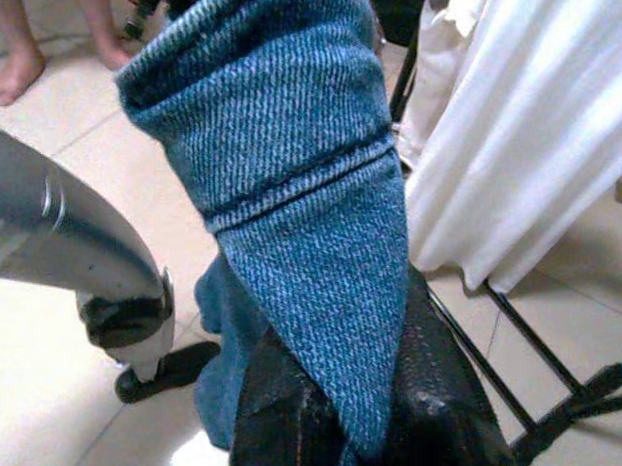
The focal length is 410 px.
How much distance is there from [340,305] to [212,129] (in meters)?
0.033

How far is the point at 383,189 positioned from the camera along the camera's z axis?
0.066m

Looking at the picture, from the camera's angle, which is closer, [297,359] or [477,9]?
[297,359]

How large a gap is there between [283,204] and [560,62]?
1.947 feet

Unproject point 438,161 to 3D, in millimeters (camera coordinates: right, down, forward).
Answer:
(208, -117, 654)

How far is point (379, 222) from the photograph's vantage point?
0.064 meters

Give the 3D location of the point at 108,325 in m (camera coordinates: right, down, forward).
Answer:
(-0.216, 0.099, 0.429)

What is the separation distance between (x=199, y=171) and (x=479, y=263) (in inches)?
33.25

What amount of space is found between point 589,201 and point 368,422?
0.737 m

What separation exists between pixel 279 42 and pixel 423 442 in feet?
0.200

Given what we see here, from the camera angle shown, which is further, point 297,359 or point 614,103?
point 614,103

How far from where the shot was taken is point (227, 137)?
0.203ft

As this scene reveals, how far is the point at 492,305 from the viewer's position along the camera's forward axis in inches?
34.33

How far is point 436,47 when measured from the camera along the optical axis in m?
0.582

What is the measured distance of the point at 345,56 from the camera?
63mm

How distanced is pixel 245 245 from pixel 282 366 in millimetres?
19

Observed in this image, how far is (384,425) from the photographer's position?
0.195 ft

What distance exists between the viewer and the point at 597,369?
79.1 centimetres

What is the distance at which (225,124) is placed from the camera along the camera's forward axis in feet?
0.202

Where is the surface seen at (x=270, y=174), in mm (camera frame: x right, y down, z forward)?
(-6, -9, 62)

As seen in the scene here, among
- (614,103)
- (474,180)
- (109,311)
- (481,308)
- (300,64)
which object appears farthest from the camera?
(481,308)

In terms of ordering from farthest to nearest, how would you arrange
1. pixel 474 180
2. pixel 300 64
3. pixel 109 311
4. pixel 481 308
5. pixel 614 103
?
pixel 481 308
pixel 474 180
pixel 614 103
pixel 109 311
pixel 300 64

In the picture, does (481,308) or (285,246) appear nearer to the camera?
(285,246)
